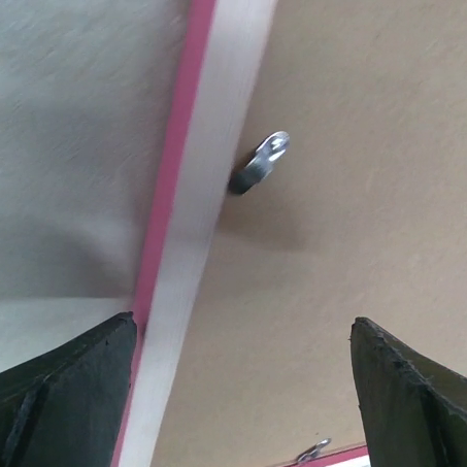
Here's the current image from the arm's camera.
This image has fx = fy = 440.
gripper tip distance to the small metal clip at (x=256, y=170): 5.1 centimetres
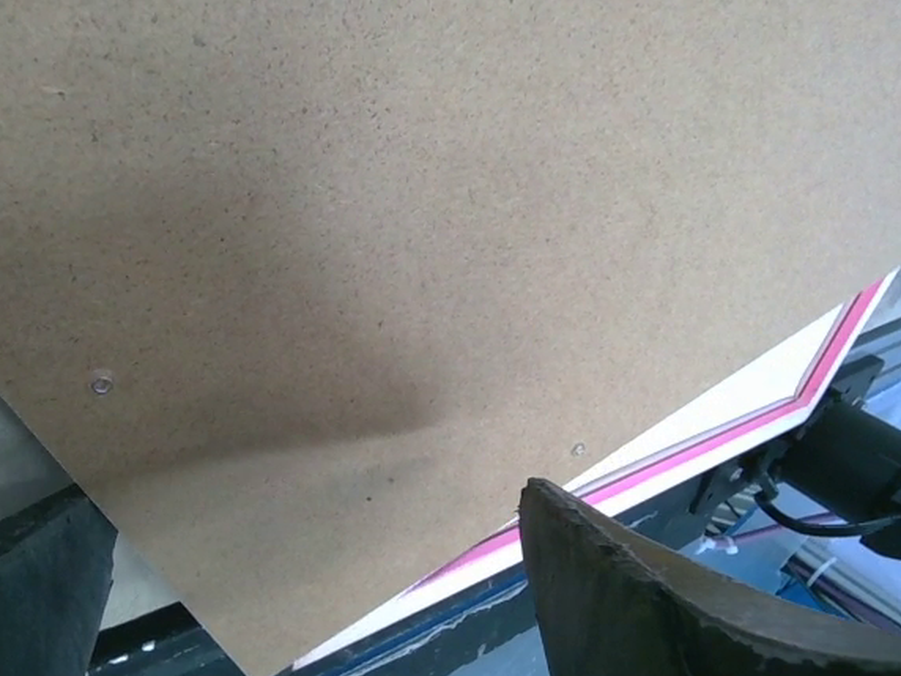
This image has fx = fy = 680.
gripper tip distance to the brown backing board at (x=413, y=229): 5.9 centimetres
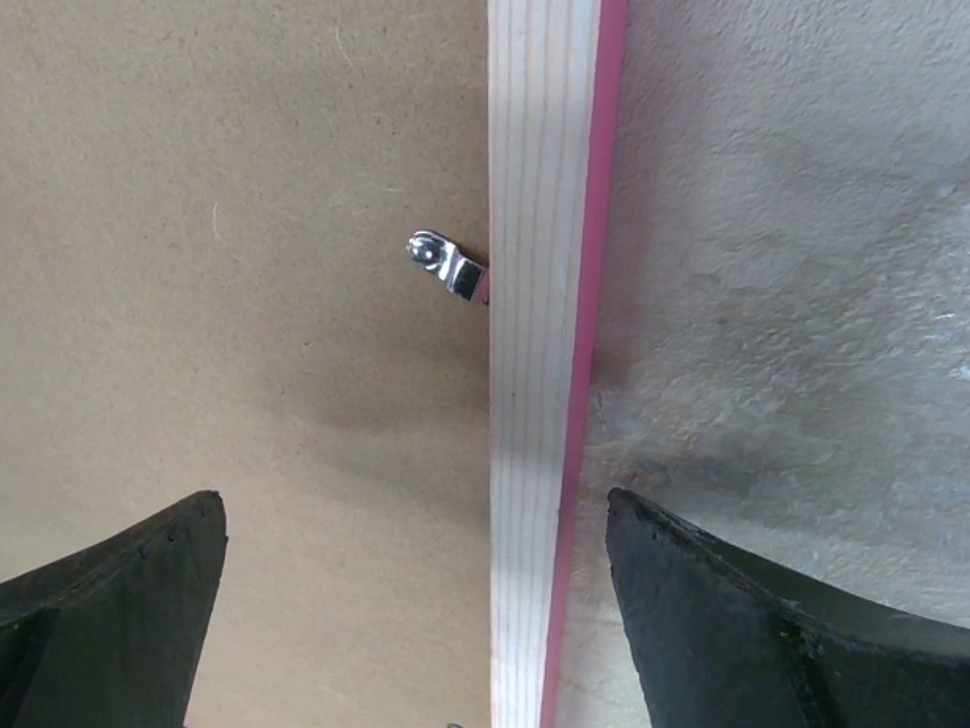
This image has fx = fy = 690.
gripper tip distance to the small metal clip at (x=440, y=256): 5.6 centimetres
